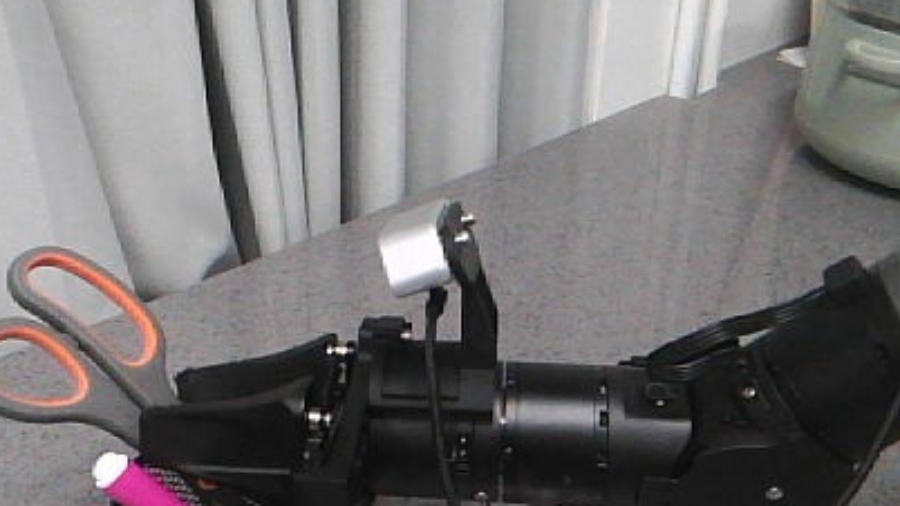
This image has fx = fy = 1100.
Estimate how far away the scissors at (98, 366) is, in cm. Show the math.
Real span ≈ 7.0 cm
Edges: (8, 318), (168, 403)
Span in the image = √((168 - 8)² + (403 - 318)²) = 181 px
Depth = focal length · real span / span in the image = 1100 · 7.0 / 181 = 42.5 cm
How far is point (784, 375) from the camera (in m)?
0.39
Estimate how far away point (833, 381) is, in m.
0.38
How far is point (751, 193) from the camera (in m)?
0.90
